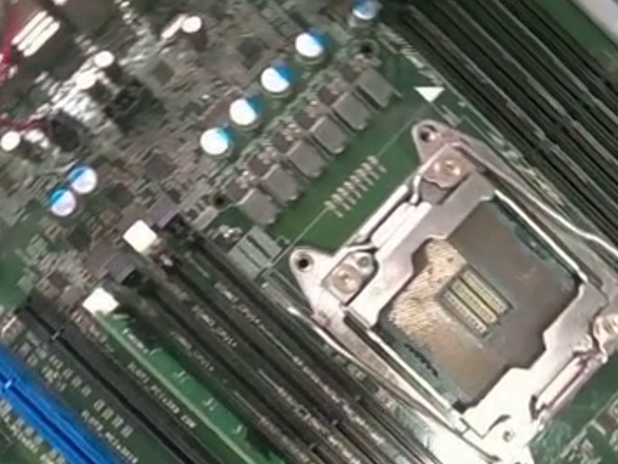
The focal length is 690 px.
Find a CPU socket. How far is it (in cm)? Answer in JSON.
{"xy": [480, 302], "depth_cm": 21.7}
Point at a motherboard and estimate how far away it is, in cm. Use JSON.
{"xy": [329, 217], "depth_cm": 21.8}
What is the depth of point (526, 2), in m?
0.215
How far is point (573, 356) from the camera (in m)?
0.216
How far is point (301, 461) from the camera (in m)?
0.216
